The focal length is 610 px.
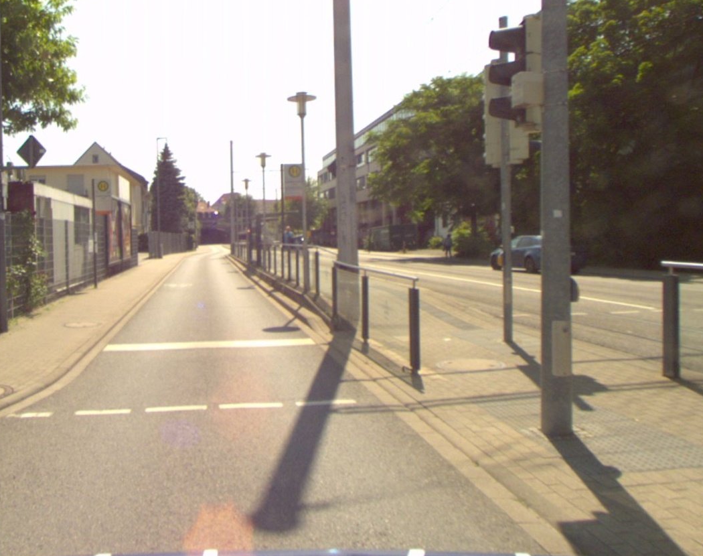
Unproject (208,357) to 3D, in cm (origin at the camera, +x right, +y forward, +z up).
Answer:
(-208, 842, -112)

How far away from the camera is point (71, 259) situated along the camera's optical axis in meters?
17.8

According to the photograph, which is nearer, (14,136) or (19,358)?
(19,358)

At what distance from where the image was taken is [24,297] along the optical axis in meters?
11.4

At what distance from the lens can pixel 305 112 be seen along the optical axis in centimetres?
1357

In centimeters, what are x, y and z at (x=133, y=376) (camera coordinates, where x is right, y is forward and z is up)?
(-279, 735, -126)

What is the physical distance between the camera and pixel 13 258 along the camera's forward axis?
35.7 ft

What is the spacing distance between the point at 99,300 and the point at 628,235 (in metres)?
22.1

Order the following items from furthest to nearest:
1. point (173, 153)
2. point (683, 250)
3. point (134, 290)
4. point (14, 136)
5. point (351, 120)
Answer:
1. point (173, 153)
2. point (683, 250)
3. point (134, 290)
4. point (14, 136)
5. point (351, 120)

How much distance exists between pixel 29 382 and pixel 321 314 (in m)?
5.52

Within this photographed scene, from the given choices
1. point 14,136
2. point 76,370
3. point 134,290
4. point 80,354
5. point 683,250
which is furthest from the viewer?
point 683,250

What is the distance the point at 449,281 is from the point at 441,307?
245 inches

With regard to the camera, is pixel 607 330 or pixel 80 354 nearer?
pixel 80 354

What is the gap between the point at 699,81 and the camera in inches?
1153

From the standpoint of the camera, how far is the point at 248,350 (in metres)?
8.63

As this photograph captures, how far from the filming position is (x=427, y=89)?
3940 centimetres

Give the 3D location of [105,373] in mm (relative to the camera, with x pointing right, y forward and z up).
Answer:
(-3262, 7541, -1268)

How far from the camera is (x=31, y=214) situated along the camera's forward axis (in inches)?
460

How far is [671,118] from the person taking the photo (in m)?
27.8

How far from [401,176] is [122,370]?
118 ft

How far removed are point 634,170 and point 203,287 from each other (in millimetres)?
16942

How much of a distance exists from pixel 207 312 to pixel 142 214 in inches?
2346

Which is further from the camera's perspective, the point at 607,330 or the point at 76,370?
the point at 607,330
